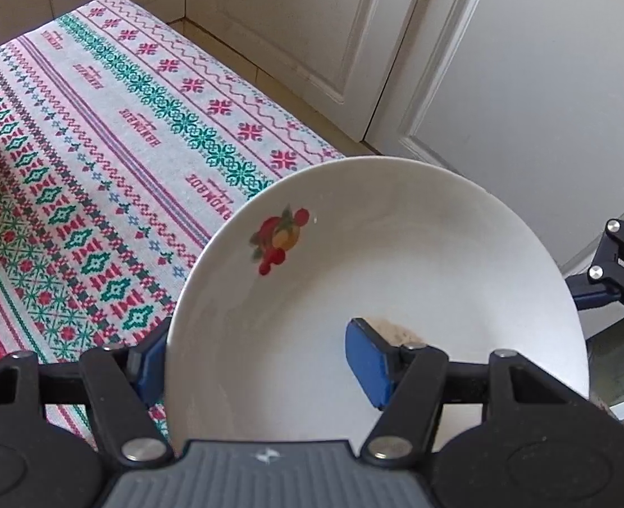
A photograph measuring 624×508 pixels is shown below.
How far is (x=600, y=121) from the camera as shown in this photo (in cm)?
50.6

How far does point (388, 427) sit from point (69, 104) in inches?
10.41

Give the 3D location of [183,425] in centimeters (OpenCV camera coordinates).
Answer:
(-3.9, 5.4, 11.9)

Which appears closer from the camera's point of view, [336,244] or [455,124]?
[336,244]

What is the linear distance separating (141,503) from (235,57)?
110.3 centimetres

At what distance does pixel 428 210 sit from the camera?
0.594 ft

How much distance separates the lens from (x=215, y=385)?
13.4 cm

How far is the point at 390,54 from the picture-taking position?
2.268ft

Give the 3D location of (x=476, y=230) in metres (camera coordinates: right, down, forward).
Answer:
(0.076, -0.010, 0.182)

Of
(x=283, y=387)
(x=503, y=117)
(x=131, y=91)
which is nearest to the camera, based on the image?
(x=283, y=387)

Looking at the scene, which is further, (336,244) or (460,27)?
(460,27)

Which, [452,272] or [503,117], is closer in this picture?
[452,272]

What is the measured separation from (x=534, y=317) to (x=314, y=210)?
0.11 metres

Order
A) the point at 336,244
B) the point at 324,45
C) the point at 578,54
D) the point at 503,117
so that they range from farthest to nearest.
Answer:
the point at 324,45
the point at 503,117
the point at 578,54
the point at 336,244

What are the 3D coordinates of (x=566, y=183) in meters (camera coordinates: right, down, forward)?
(0.439, -0.111, 0.614)

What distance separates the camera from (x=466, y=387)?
0.322 feet

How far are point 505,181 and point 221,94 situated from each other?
2.015ft

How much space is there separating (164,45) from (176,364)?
25.0 centimetres

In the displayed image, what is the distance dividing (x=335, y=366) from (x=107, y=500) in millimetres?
118

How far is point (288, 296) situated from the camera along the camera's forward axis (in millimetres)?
162

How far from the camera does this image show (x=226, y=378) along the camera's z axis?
13.8 cm

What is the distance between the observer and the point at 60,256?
18.0 cm

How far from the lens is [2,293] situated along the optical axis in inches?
6.36
